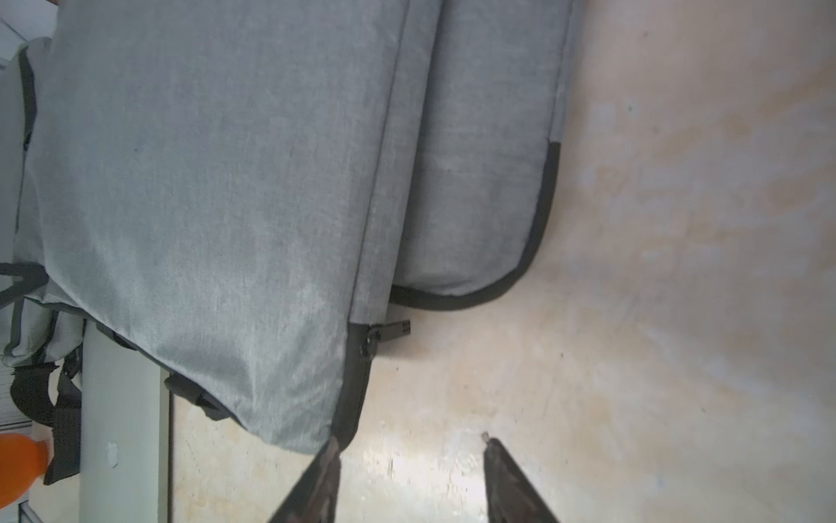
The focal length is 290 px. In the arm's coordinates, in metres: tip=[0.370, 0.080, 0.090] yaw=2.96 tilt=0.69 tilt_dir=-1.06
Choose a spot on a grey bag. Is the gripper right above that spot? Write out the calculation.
Grey bag: at (224, 182)
Where the gripper would land: (479, 377)
Error right in the image ~ -0.112 m
Error up in the image ~ 0.097 m
Image right, in the arm's axes = (cos(yaw), sin(yaw)) = (cos(2.96), sin(2.96)) = (-0.984, 0.181)
Image up, in the arm's axes = (-sin(yaw), cos(yaw)) = (-0.181, -0.984)
Move = error right * image right + error up * image up = -0.112 * (-0.984, 0.181) + 0.097 * (-0.181, -0.984) = (0.093, -0.116) m
Goal = tip + move = (0.370, 0.080) + (0.093, -0.116) = (0.463, -0.036) m
Distance to move = sqrt(0.093**2 + (-0.116)**2) = 0.149 m
Lined up (within 0.02 m)? 0.149 >= 0.02, so no
